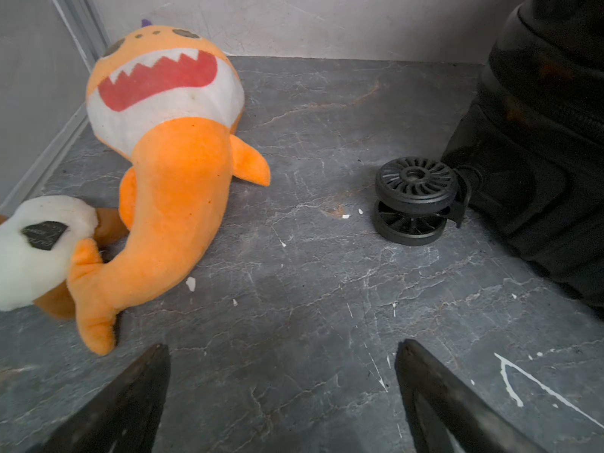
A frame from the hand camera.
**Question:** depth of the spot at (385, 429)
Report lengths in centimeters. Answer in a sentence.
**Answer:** From the viewpoint of this photo, the spot at (385, 429) is 14.1 centimeters away.

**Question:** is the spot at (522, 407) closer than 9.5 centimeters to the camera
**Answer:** nope

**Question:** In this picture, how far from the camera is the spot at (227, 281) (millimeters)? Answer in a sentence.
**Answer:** The z-distance from the camera to the spot at (227, 281) is 176 millimeters.

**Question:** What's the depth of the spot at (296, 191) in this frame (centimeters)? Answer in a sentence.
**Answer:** From the viewpoint of this photo, the spot at (296, 191) is 22.6 centimeters away.

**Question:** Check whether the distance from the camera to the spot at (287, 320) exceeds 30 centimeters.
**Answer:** nope

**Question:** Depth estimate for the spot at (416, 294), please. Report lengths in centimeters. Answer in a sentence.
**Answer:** In this image, the depth of the spot at (416, 294) is roughly 18.3 centimeters.

